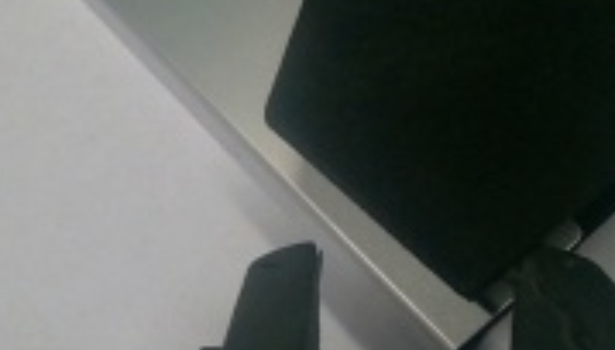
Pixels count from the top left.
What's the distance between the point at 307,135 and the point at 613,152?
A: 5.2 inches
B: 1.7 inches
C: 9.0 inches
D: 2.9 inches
B: 1.7 inches
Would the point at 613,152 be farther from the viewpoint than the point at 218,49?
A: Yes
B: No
B: No
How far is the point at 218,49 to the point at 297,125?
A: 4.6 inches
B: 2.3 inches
B: 2.3 inches
